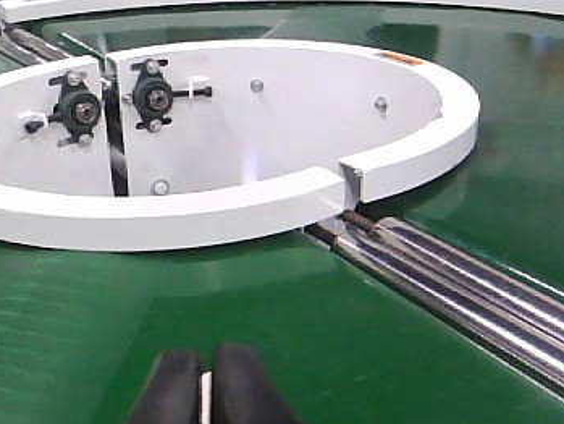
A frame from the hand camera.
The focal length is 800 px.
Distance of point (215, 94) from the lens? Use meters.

about 1.169 m

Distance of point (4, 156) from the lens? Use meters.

about 0.983 m

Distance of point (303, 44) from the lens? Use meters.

about 1.159 m

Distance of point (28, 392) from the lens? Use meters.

about 0.491 m

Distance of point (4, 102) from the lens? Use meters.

about 0.990 m

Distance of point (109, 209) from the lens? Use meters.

about 0.647 m

